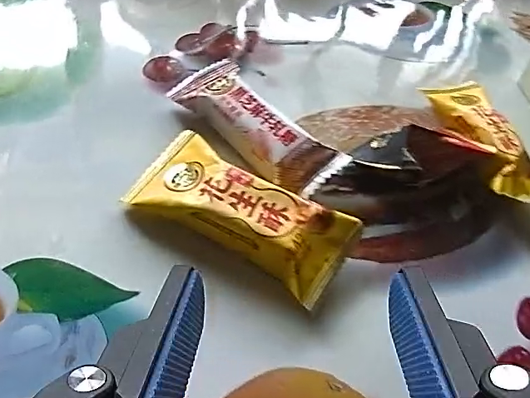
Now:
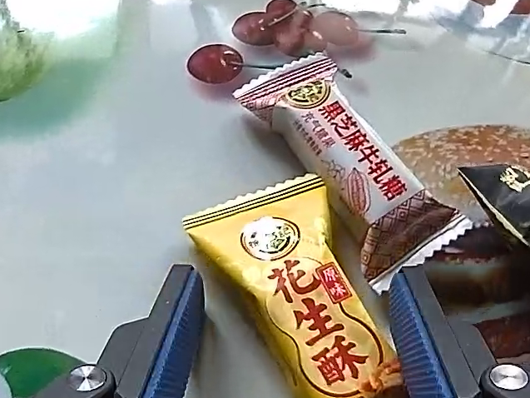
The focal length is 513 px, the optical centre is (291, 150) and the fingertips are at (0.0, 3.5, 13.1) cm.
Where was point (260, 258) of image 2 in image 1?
[181, 189]
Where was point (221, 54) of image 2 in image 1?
[167, 63]
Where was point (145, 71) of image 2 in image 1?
[108, 75]
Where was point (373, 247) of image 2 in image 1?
[279, 180]
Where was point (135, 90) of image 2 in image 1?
[101, 88]
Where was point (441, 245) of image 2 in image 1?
[330, 175]
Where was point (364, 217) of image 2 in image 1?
[269, 160]
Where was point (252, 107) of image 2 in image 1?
[181, 101]
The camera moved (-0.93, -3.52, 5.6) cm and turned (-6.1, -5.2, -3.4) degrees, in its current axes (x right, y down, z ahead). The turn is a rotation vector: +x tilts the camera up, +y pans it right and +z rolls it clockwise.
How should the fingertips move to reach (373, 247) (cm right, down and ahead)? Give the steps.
In image 1: (279, 180)
Lens distortion: small
Without the rotation = (279, 180) rotated by (6.1, 5.2, 3.4) degrees = (325, 126)
Shift in y = 126 - 247 = -121 px
Pixels from centre = 126 - 150 = -24 px
Depth = (focal length * move down - pixels from centre * move ahead) / shift = (513 * (-3.52) - (-24) * 5.6) / (-121) = (-1805.76 - (-134.4)) / (-121) = -1671.36 / (-121) = 13.8 cm
Right of the camera = (x - centre x) * depth / focal length = (373 - 291) * 13.8 / 513 = 2.2 cm
Down from the camera = (y - centre y) * depth / focal length = (247 - 150) * 13.8 / 513 = 2.6 cm
Offset = (right, down, depth) - fingertips = (2.2, 2.6, 13.8) - (0.0, 3.5, 13.1) = (2.2, -0.9, 0.7) cm
Between the fingers? maybe
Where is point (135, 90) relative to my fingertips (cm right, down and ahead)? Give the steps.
In image 1: (101, 88)
Lens distortion: large, but it mostly cancels out here
Without the rotation = (101, 88) rotated by (6.1, 5.2, 3.4) degrees = (155, 24)
Shift in y = 24 - 90 = -66 px
Pixels from centre = 24 - 150 = -126 px
Depth = (focal length * move down - pixels from centre * move ahead) / shift = (513 * (-3.52) - (-126) * 5.6) / (-66) = (-1805.76 - (-705.6)) / (-66) = -1100.16 / (-66) = 16.7 cm
Right of the camera: about -5.3 cm
Down from the camera: about -2.0 cm
Offset = (right, down, depth) - fingertips = (-5.3, -2.0, 16.7) - (0.0, 3.5, 13.1) = (-5.3, -5.5, 3.6) cm
Between the fingers? no
